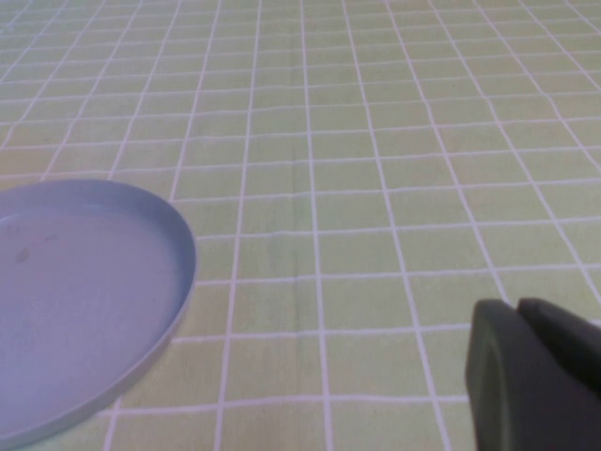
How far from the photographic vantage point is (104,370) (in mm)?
273

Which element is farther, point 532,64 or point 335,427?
point 532,64

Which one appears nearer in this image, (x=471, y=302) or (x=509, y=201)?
(x=471, y=302)

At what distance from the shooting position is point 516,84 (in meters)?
0.48

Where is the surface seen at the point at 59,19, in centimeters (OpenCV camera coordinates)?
(-25.5, -23.4, 61.4)

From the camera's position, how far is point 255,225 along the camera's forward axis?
1.157 ft

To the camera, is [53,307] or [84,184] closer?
[53,307]

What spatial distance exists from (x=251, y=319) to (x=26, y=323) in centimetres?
11.5

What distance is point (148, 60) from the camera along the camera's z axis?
1.743 ft

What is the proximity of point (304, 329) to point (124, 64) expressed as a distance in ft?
1.16

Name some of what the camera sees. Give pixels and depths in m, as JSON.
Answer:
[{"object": "round grey-blue plate", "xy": [142, 311], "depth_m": 0.300}]

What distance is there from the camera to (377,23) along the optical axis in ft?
1.92

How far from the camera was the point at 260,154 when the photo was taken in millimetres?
412

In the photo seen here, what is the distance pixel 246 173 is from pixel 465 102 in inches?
7.57

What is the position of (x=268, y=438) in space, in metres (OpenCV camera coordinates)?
(-0.013, 0.086, 0.246)

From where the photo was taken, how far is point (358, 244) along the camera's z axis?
33.7 cm

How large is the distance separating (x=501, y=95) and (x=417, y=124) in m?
0.09

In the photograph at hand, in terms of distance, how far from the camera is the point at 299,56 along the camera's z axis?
1.741ft
